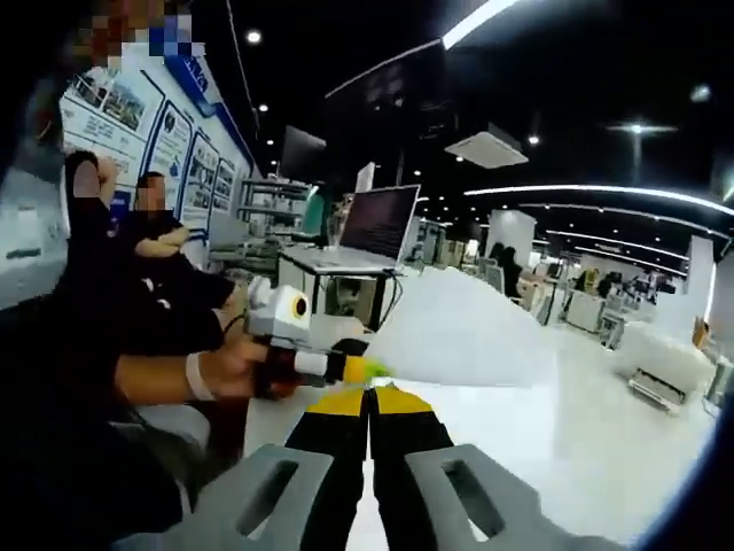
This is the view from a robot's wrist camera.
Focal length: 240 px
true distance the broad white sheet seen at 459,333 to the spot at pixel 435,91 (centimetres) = 63.6
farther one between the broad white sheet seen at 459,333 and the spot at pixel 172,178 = spot at pixel 172,178
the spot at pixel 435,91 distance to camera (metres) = 0.501
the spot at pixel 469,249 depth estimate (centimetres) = 444.1
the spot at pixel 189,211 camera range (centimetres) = 208.1
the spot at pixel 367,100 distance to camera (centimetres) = 68.1
